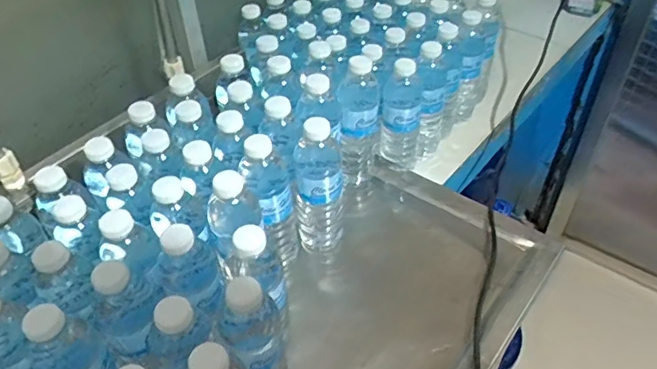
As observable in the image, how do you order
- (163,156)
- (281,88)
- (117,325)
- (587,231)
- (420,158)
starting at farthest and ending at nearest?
1. (587,231)
2. (420,158)
3. (281,88)
4. (163,156)
5. (117,325)

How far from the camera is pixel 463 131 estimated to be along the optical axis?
99.6 centimetres

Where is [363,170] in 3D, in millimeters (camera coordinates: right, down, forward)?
(53, -22, 817)

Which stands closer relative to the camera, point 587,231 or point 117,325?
point 117,325

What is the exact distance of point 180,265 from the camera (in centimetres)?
54.8

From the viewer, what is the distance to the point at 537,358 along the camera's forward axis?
5.173 ft

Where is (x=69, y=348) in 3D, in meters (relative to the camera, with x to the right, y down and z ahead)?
(-0.240, 0.152, 0.484)

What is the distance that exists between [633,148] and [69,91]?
2.287 metres

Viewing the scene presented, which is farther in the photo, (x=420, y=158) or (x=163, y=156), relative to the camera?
(x=420, y=158)

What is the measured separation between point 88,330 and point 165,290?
0.078 metres

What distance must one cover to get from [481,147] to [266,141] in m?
0.512

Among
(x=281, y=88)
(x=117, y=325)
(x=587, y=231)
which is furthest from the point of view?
(x=587, y=231)

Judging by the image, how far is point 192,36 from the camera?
877mm

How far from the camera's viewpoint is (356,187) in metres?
0.816

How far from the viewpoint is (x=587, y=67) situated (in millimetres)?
1576

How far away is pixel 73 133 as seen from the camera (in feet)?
2.775

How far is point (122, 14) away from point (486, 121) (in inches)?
26.84

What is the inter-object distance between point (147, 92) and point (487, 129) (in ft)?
2.085

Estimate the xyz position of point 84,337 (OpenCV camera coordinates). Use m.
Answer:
(-0.230, 0.144, 0.492)

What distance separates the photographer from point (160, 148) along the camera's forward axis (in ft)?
1.998

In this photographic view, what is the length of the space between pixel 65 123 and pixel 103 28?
0.540 ft

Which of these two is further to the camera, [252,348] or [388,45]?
[388,45]

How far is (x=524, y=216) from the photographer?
194.4 cm
